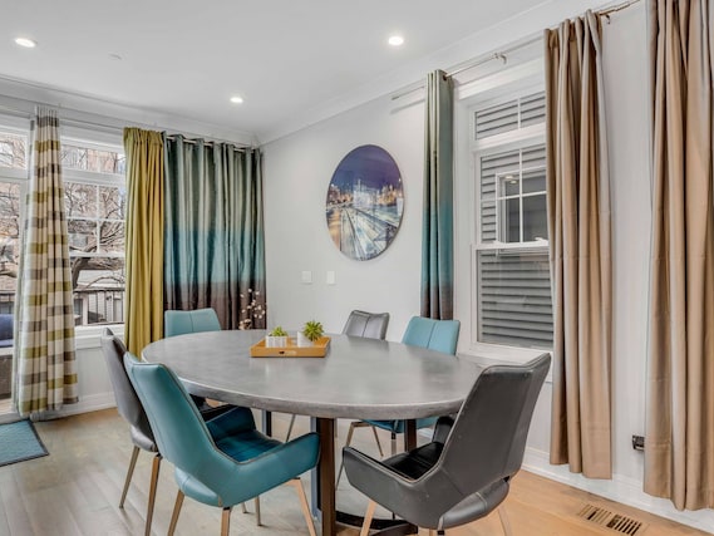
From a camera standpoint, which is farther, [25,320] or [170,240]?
[170,240]

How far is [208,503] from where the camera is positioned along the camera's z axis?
1.51 meters

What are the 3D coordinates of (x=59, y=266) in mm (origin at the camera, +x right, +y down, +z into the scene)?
(-2445, -10, 3772)

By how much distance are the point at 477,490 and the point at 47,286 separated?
375 cm

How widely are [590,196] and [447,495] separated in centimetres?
178

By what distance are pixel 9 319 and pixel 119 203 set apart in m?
1.36

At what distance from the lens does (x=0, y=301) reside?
3831mm

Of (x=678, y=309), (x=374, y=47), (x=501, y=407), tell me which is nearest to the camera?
(x=501, y=407)

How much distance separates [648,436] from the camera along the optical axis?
219 centimetres

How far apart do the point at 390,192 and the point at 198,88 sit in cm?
183

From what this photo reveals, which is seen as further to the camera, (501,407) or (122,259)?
(122,259)

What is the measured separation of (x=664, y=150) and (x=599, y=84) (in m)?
0.50

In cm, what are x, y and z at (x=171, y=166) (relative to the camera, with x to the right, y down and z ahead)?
(-180, -98, 443)

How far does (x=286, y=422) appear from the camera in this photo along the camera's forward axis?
3698 mm

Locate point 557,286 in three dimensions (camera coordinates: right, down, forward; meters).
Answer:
(1.10, 0.10, 2.51)

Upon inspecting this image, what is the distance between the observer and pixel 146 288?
4.18 meters

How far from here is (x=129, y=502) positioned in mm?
2415

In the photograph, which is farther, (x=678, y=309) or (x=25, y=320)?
(x=25, y=320)

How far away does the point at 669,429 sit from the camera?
215 cm

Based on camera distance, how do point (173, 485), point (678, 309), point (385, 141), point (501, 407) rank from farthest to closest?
point (385, 141), point (173, 485), point (678, 309), point (501, 407)

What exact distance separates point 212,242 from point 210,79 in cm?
164

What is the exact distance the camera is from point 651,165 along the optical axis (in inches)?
87.2

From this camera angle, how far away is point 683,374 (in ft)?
6.79
